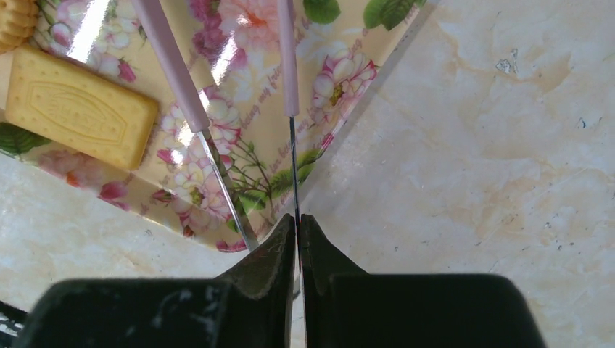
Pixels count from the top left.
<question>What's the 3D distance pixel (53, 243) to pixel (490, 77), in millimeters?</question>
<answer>243</answer>
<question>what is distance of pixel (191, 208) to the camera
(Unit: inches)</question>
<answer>6.3</answer>
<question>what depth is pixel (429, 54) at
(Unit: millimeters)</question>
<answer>148</answer>
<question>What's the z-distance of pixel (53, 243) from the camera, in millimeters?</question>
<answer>167</answer>
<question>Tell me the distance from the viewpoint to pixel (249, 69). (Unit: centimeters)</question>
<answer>14.0</answer>
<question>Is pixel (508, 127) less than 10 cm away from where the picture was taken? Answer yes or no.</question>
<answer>no</answer>
